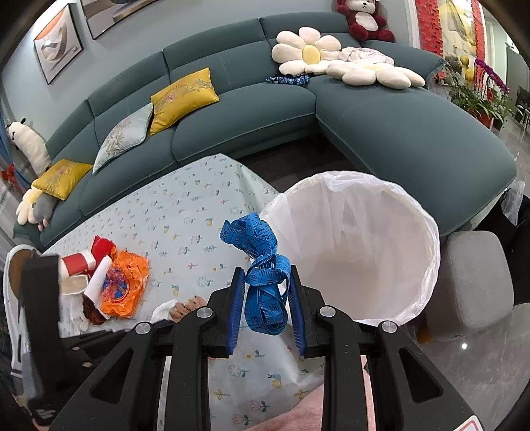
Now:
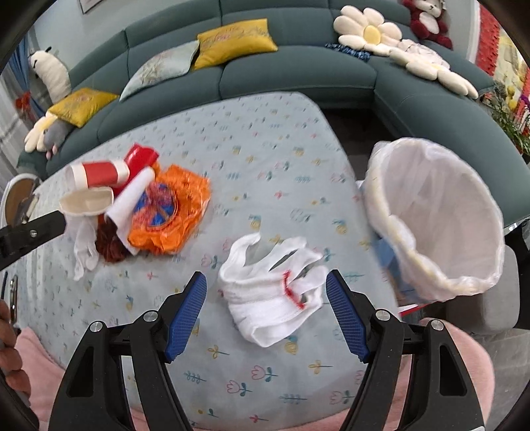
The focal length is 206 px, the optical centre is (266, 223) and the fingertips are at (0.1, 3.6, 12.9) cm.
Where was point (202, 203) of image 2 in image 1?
[141, 280]
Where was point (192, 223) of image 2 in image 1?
[138, 295]
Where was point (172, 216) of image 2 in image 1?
[126, 290]
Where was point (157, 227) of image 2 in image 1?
[119, 299]
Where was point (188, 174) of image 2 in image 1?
[134, 256]
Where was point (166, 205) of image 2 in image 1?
[121, 283]
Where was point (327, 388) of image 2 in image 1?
[230, 410]
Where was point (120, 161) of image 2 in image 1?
[87, 252]
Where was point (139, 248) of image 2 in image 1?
[110, 315]
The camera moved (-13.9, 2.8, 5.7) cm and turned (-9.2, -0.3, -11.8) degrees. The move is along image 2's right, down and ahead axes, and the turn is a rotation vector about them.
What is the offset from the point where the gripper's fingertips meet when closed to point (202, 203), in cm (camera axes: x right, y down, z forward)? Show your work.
In image 1: (141, 280)
Lens distortion: too large to triangulate
Depth ~ 24.2 cm
Right of the camera ~ -7.8 cm
Down from the camera ~ -2.5 cm
Offset = (right, down, depth) - fingertips = (-7.8, -2.5, 24.2) - (0.1, 3.6, 12.9) = (-7.9, -6.1, 11.3) cm
Would closing now pinch that exact spot? no
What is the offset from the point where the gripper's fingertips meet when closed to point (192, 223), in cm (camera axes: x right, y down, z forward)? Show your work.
In image 1: (138, 295)
Lens distortion: too large to triangulate
Depth ~ 23.7 cm
Right of the camera ~ -8.8 cm
Down from the camera ~ 0.0 cm
Offset = (right, down, depth) - fingertips = (-8.8, 0.0, 23.7) - (0.1, 3.6, 12.9) = (-8.9, -3.6, 10.8) cm
Would closing now pinch that exact spot? no
